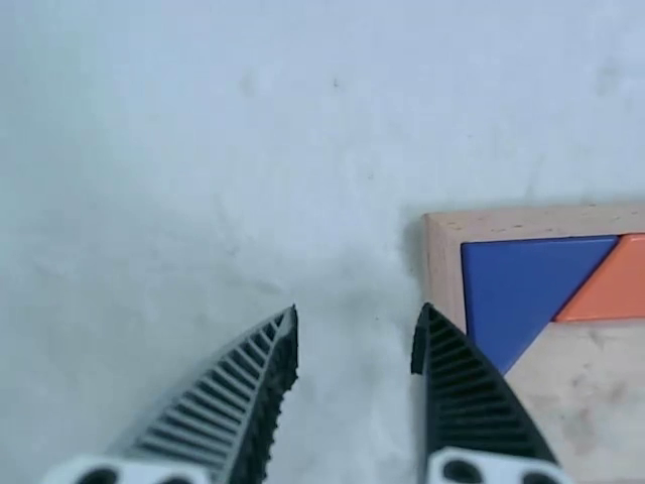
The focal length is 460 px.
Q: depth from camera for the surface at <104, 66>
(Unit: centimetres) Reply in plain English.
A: Seen from the camera, the surface at <104, 66> lies at a depth of 13.8 centimetres.
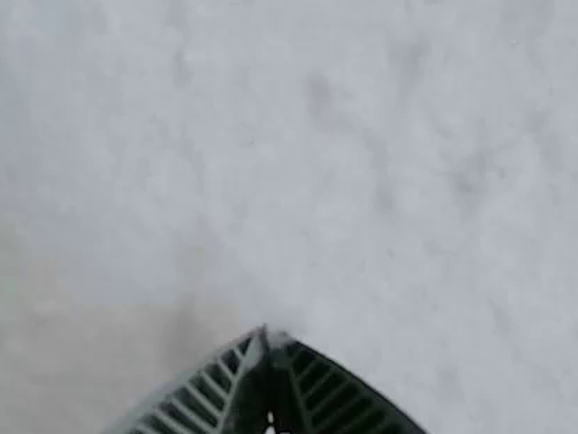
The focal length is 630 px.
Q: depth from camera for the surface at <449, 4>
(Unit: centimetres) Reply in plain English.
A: Seen from the camera, the surface at <449, 4> lies at a depth of 13.7 centimetres.
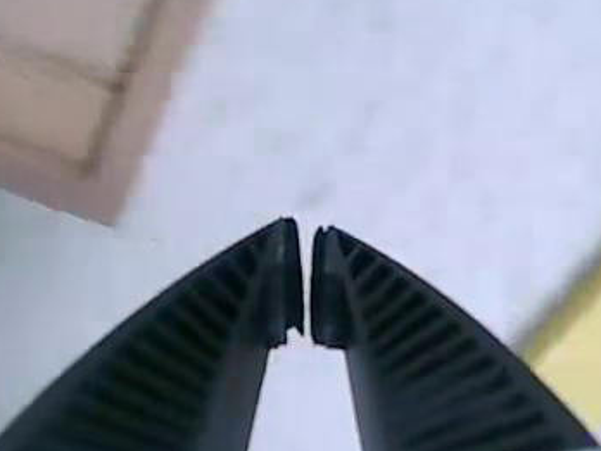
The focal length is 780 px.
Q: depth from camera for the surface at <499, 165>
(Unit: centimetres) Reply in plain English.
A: Seen from the camera, the surface at <499, 165> lies at a depth of 21.1 centimetres.
